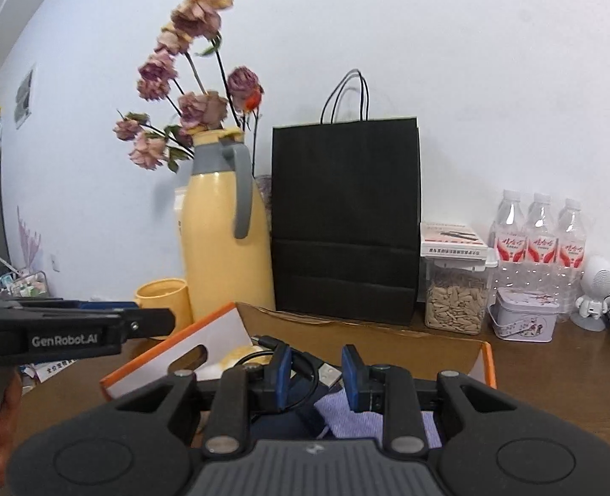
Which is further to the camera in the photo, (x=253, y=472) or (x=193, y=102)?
(x=193, y=102)

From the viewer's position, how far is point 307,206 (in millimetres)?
532

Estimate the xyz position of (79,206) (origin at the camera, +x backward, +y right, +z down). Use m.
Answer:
(-1.018, -0.900, -0.188)

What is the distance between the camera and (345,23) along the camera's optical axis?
52.1 cm

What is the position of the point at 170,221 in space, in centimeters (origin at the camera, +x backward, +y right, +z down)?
(-81.2, -36.9, -7.9)

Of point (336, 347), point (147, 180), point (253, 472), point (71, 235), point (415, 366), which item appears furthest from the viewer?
point (71, 235)

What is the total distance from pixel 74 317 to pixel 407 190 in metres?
0.436

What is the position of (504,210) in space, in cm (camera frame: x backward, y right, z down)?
(-47.4, 34.8, -7.4)

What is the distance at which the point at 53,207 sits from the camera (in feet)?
3.722

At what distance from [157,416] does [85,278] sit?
1.372 m

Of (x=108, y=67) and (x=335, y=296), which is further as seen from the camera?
(x=108, y=67)

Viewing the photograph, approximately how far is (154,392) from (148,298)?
42.6 centimetres

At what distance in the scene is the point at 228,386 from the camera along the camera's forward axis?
0.080m

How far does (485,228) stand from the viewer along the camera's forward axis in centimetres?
51.5

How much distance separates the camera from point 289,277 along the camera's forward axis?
0.566 metres

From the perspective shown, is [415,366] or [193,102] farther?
[193,102]

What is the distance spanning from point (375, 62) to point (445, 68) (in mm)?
133

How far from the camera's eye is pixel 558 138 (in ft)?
1.360

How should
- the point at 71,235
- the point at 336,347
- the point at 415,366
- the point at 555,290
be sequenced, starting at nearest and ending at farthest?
the point at 415,366, the point at 336,347, the point at 555,290, the point at 71,235

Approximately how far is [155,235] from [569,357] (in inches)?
39.44

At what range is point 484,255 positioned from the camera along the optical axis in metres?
0.385

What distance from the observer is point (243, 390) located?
0.078 meters

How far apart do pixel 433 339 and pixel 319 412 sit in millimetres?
154
